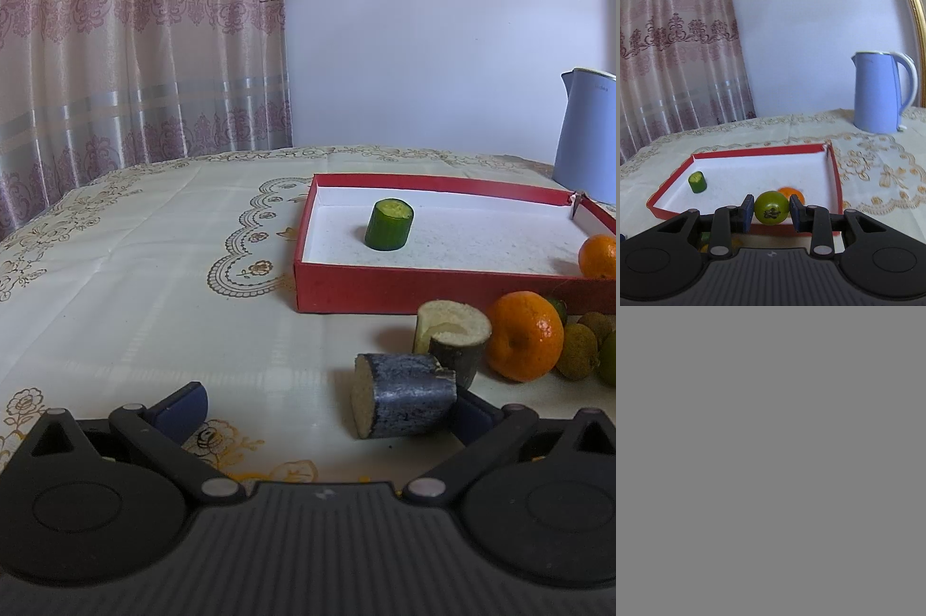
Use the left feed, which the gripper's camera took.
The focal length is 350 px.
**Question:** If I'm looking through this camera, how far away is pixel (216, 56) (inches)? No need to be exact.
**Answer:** Approx. 35 in

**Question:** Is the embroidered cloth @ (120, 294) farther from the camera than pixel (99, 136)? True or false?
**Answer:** False

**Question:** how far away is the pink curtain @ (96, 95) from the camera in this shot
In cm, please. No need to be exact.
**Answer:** Approx. 62 cm

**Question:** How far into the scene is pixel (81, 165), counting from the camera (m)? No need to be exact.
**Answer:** Approx. 0.69 m

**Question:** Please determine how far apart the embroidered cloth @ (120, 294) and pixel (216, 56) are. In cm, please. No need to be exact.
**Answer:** Approx. 101 cm

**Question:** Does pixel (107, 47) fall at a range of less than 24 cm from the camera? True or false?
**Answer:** False

